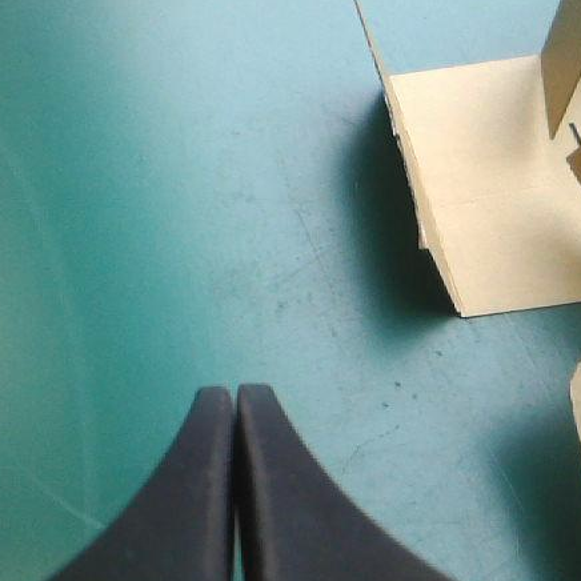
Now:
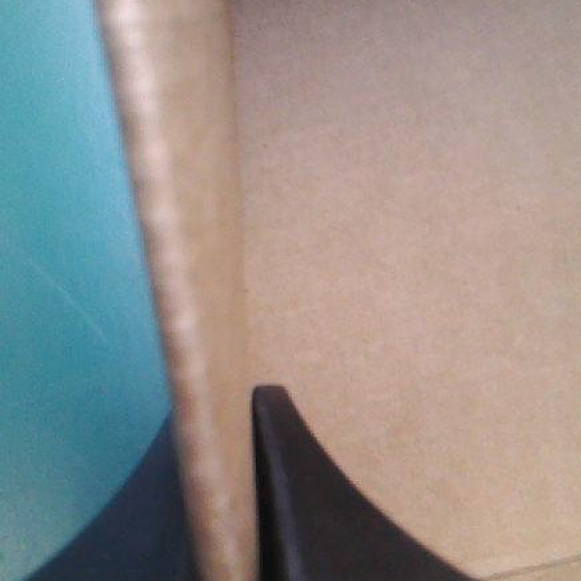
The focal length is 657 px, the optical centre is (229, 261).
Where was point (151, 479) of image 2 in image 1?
on the gripper
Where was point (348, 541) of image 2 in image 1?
on the gripper
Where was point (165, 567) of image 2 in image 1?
on the gripper
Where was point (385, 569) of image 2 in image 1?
on the gripper
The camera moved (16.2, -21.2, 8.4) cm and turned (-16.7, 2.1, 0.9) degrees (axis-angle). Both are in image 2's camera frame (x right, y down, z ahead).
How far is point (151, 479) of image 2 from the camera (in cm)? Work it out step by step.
Match in image 1: it moves with the camera, so can't triangulate
Depth ≈ 8.5 cm
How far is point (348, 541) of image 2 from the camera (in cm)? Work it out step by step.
Match in image 1: it moves with the camera, so can't triangulate
Depth ≈ 7.0 cm
